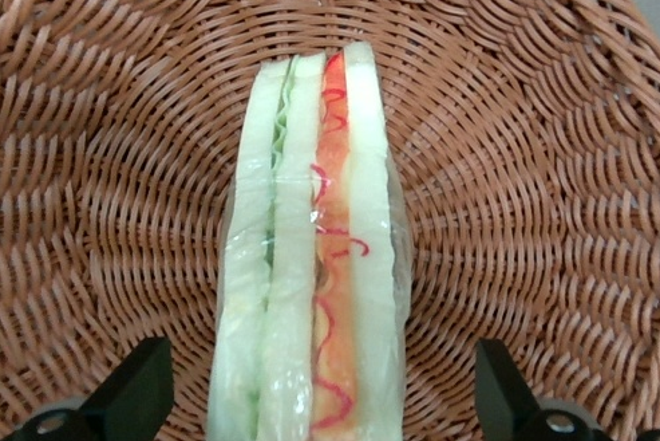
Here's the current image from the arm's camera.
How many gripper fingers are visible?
Two gripper fingers
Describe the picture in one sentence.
A wrapped sandwich with layered bread and a red-orange filling lies in a woven brown basket, with two dark gripper fingers at the lower edge.
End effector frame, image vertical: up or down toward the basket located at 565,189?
up
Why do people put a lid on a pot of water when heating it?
A lid traps heat and steam, so the water boils faster.
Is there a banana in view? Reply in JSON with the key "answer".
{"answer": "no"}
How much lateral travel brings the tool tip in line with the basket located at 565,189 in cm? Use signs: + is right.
+9.9
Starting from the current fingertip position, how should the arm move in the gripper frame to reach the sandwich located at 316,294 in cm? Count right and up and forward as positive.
(-0.1, +2.6, -2.2)
